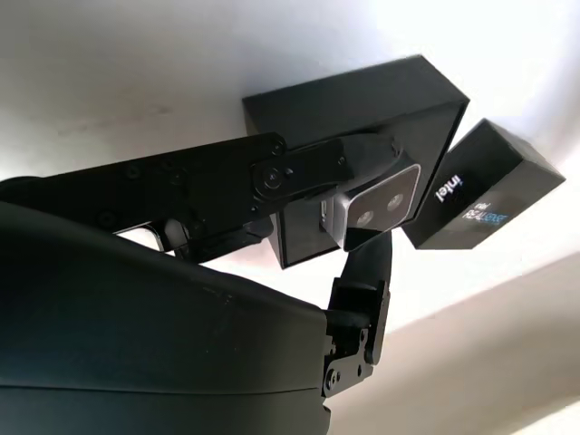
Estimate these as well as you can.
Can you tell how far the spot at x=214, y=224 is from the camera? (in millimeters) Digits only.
83

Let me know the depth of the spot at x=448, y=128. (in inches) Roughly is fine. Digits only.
6

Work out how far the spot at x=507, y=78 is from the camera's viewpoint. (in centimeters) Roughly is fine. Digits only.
21

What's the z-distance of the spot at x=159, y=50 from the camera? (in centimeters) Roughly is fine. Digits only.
13

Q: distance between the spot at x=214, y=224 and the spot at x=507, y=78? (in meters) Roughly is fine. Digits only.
0.21

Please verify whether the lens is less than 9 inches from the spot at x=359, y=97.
Yes

